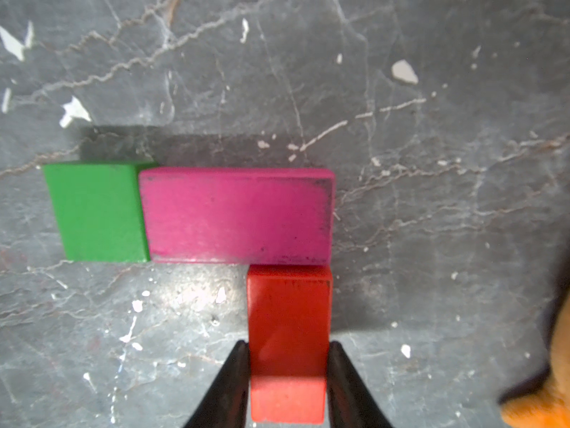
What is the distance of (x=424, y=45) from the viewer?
0.244ft

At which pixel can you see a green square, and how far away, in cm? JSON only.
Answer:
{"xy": [96, 211], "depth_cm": 7.8}

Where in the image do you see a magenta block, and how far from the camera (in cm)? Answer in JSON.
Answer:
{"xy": [238, 214], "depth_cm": 7.6}

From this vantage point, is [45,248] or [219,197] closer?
[219,197]

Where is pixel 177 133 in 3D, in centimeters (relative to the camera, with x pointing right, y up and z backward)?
(-3.7, 2.6, -8.5)

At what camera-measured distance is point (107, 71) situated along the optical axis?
8.1 centimetres

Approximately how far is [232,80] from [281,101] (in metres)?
0.02

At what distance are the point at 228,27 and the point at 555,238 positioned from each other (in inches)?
5.45

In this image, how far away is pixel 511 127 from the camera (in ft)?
0.26

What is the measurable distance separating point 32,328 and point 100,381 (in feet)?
0.12

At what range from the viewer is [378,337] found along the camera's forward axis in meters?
0.10

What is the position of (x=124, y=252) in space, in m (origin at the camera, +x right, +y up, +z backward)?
(-0.053, -0.012, -0.082)

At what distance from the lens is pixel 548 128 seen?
0.260ft

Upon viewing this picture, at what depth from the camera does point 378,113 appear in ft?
0.26

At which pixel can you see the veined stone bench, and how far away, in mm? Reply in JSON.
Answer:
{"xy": [442, 110], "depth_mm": 79}

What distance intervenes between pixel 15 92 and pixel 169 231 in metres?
0.07

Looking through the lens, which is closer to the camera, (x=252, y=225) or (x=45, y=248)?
(x=252, y=225)

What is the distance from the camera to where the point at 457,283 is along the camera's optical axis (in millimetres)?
96

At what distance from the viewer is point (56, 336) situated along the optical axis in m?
0.11
